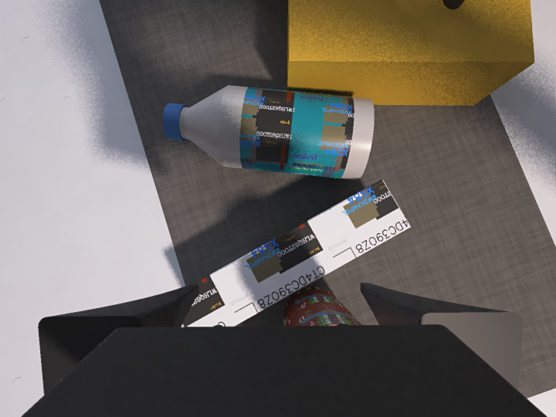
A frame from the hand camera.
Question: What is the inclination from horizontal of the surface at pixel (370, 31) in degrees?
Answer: 0

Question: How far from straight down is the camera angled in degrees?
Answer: 6

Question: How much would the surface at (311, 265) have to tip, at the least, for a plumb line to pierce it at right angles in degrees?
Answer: 0

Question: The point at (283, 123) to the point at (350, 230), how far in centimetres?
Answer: 9.6

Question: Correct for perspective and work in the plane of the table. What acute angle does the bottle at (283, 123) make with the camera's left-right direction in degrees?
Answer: 6

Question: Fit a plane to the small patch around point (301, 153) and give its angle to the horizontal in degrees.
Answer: 44

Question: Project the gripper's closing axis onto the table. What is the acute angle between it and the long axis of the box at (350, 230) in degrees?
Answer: 28

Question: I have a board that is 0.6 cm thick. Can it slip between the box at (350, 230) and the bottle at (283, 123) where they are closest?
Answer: Yes

